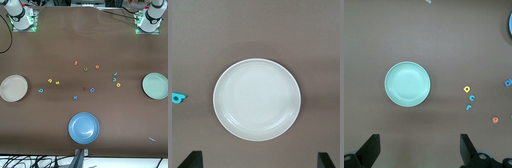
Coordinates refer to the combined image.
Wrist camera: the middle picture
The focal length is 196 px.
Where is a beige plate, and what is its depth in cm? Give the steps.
Pixel: (257, 99)
Endpoints: (213, 99), (300, 99)
Size in pixels = 300 − 213 = 87 px
Real size ≈ 20.0 cm
Depth = focal length × real size ÷ size in pixels = 196 × 20.0 ÷ 87 = 45.1 cm
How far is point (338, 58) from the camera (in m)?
0.450
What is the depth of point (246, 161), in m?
0.513
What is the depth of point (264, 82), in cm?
45.5
